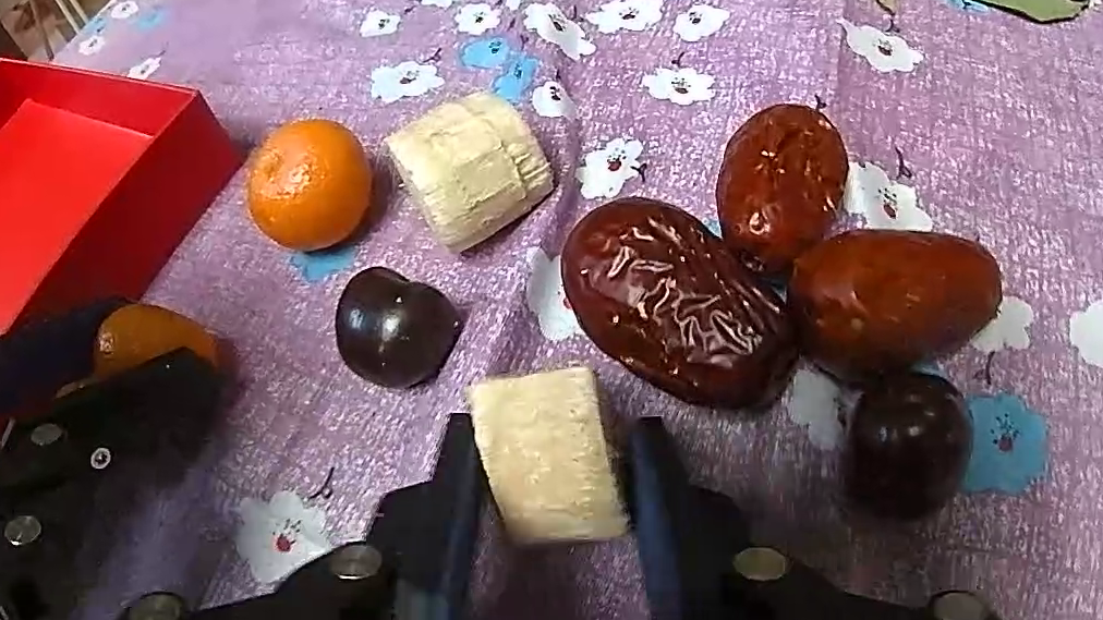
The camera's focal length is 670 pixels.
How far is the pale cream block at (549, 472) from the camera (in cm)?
11.7
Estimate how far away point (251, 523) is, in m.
0.136
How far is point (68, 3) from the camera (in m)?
1.601
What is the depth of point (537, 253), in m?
0.159
